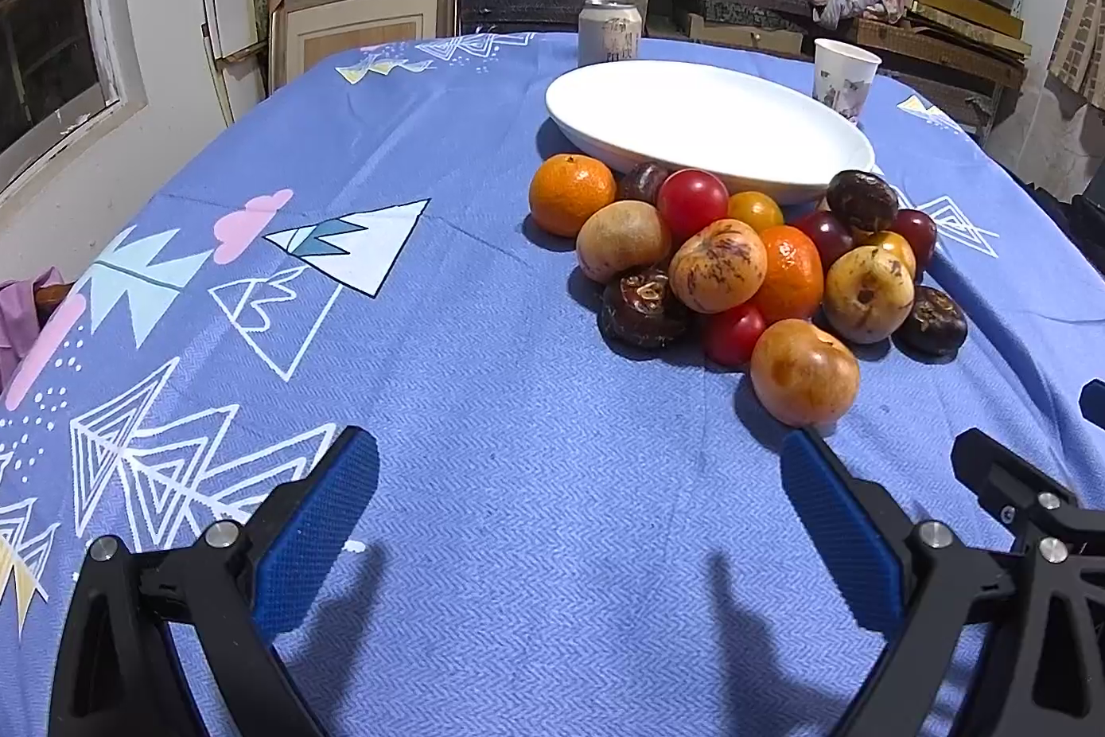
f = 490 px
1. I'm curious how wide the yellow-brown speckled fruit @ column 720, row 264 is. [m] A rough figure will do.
0.04m.
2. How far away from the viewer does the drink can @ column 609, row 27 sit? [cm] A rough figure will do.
43cm.
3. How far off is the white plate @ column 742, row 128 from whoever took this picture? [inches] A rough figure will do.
15in.
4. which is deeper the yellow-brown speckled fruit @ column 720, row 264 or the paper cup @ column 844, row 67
The paper cup.
